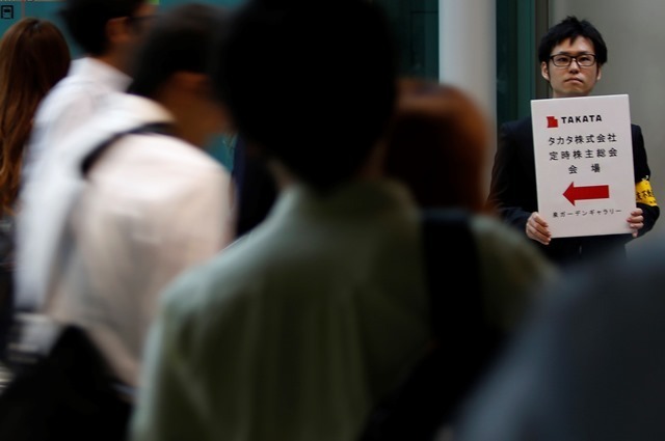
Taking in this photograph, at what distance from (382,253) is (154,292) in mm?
1581

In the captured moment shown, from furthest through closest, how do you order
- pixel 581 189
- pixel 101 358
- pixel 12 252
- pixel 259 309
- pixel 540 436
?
1. pixel 581 189
2. pixel 12 252
3. pixel 101 358
4. pixel 259 309
5. pixel 540 436

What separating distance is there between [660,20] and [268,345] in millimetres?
14047

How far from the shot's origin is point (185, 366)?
2.93 m

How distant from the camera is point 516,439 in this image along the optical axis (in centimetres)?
152

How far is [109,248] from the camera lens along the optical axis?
14.4 feet

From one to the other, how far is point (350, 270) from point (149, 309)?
5.29ft

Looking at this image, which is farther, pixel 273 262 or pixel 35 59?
pixel 35 59

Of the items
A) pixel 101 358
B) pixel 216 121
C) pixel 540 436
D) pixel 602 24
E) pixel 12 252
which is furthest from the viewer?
pixel 602 24

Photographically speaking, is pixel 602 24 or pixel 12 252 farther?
pixel 602 24

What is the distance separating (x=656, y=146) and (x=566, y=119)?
5953 millimetres

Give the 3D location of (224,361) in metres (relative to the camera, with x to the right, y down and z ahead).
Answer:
(-0.13, 0.17, 2.89)

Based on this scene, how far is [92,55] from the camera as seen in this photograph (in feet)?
19.9

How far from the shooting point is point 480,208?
10.7ft

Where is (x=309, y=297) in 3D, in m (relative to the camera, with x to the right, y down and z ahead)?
(-0.03, 0.09, 2.84)

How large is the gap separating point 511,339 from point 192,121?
3302 mm

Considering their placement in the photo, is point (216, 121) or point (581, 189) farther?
point (581, 189)

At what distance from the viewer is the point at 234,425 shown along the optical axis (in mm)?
2887

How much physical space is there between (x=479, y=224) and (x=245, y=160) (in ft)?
7.36

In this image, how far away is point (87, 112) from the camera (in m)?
6.49

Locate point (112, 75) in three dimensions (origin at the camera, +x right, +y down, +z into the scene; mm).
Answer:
(-551, -365, 6074)

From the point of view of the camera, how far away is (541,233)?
1028 cm

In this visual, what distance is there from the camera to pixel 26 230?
15.9 feet
